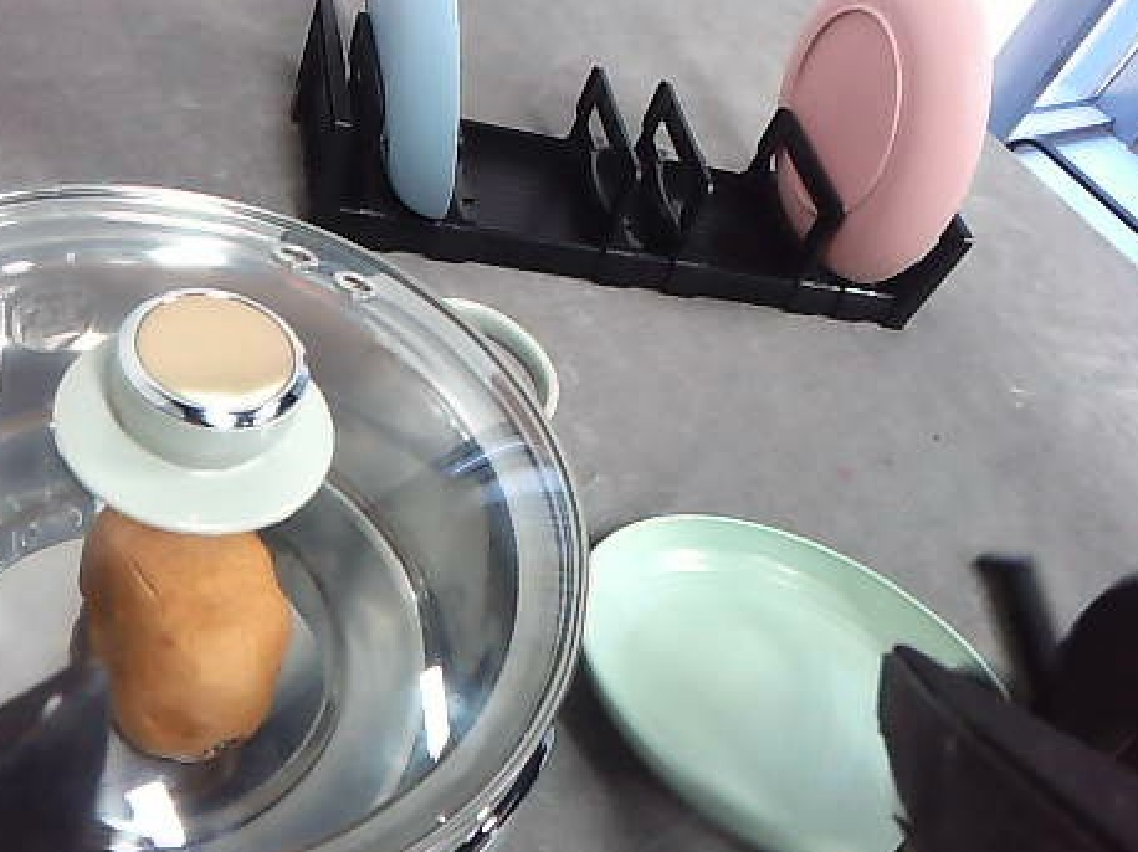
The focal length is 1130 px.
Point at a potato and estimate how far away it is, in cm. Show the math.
Location: (190, 612)
Endpoints: (88, 625), (285, 657)
Span in the image = sqrt((285 - 88)**2 + (657 - 625)**2) = 200 px
Actual span ~ 6.1 cm
Distance = focal length * actual span / span in the image = 1130 * 6.1 / 200 = 34.5 cm
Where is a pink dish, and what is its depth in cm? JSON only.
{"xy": [890, 63], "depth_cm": 64.4}
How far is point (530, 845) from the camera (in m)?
0.437
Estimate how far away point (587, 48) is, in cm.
88.3
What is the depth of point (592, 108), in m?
0.710
